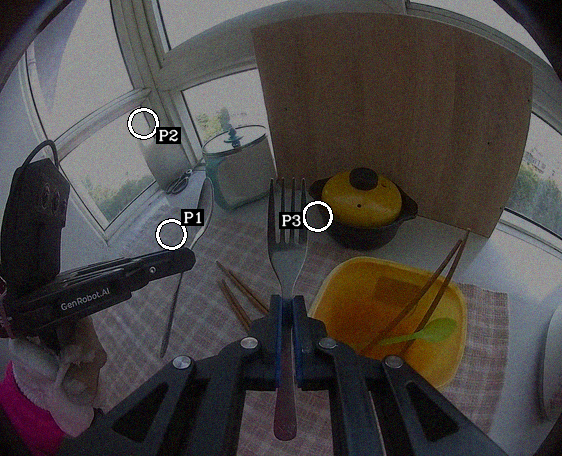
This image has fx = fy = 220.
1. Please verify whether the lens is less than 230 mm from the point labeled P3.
No
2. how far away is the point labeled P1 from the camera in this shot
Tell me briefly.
Around 506 mm.
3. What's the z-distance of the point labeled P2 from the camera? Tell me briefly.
569 mm or so.
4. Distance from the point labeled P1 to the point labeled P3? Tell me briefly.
I get 363 mm.
